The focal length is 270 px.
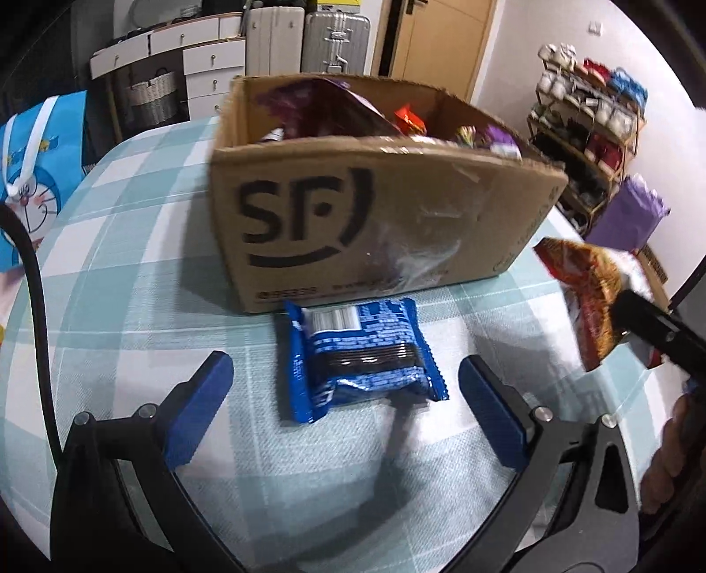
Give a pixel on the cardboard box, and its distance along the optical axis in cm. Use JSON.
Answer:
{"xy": [375, 220], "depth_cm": 14.2}

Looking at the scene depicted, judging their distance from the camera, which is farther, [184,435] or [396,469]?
[396,469]

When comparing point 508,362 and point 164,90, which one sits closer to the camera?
point 508,362

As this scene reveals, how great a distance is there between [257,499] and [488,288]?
10.66 inches

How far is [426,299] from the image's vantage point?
0.232 metres

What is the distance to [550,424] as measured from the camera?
56 mm

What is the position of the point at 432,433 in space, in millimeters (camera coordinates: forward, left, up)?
(160, -61, -109)

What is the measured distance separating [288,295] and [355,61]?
2019mm

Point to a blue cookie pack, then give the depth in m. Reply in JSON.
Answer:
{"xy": [362, 357], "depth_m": 0.152}

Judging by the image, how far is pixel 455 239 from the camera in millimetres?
176

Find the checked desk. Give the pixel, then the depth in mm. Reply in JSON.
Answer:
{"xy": [132, 273], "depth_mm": 208}

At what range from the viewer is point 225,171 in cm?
9.6

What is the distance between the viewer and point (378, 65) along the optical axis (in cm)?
194.6

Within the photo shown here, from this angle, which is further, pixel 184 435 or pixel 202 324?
pixel 202 324

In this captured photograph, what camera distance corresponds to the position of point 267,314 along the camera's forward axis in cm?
20.5

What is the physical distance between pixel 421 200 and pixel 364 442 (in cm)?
15.2

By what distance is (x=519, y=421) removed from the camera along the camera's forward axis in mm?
62

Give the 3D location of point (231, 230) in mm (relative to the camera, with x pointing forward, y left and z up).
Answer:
(122, 55, 22)

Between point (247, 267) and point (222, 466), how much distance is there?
0.424ft

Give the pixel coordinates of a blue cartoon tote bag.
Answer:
(39, 176)

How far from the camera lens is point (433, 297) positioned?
0.768 feet
